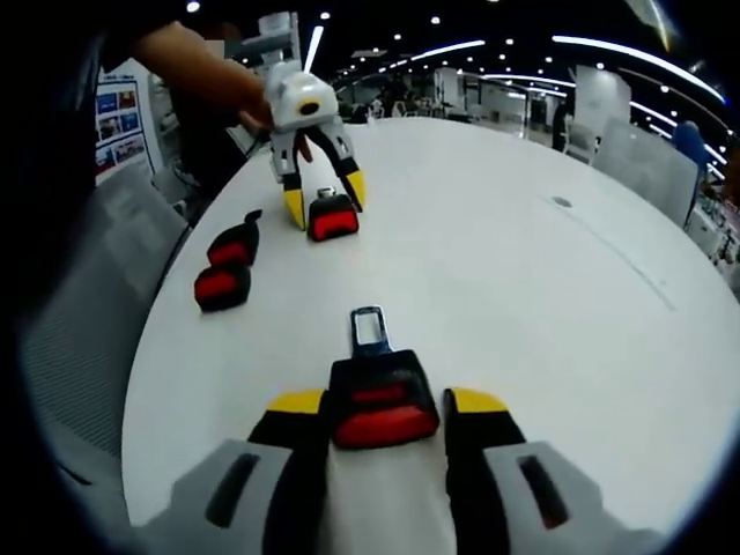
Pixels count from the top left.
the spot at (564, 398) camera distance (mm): 107
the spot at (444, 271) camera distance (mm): 201
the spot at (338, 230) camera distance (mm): 241
